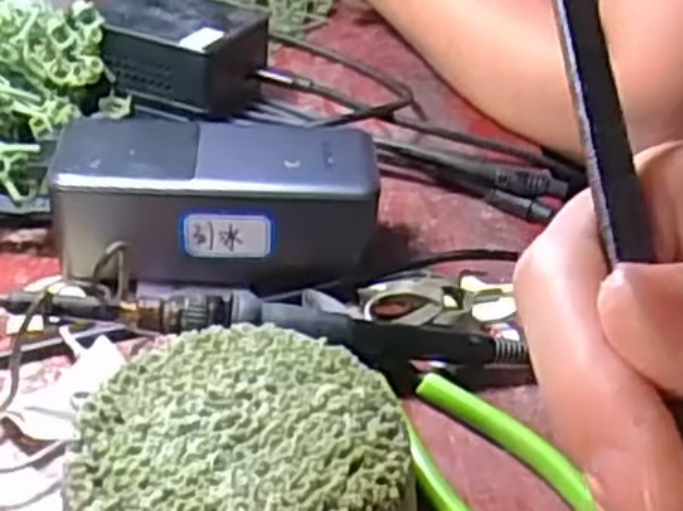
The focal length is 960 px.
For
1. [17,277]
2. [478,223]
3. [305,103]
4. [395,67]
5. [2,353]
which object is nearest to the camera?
[2,353]

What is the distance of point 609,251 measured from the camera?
144 millimetres

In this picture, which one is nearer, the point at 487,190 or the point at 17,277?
the point at 17,277

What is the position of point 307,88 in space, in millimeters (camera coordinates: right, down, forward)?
(-18, -85, 502)

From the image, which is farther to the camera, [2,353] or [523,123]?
[523,123]

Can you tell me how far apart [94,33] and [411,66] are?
0.193 metres

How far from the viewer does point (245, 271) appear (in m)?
0.402

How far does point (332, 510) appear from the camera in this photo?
266 mm

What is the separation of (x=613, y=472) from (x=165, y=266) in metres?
0.303

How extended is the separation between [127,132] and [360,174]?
0.098 m

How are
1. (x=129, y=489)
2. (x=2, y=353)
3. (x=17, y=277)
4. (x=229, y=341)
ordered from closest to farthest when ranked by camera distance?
(x=129, y=489)
(x=229, y=341)
(x=2, y=353)
(x=17, y=277)

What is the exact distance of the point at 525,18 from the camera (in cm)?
50.8

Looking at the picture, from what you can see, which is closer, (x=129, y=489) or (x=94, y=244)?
(x=129, y=489)

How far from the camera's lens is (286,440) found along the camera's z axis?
0.285 m

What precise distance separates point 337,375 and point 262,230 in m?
0.102

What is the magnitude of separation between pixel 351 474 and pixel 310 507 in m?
0.018

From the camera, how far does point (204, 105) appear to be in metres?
0.463

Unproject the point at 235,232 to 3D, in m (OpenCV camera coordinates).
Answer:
(-0.043, -0.009, 0.389)

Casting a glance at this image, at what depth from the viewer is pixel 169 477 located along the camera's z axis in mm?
273

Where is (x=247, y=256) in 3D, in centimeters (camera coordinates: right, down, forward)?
(-3.9, 0.0, 39.7)

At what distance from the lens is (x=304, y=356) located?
313mm

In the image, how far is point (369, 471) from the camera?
27.8 centimetres

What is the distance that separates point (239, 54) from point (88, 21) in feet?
0.254
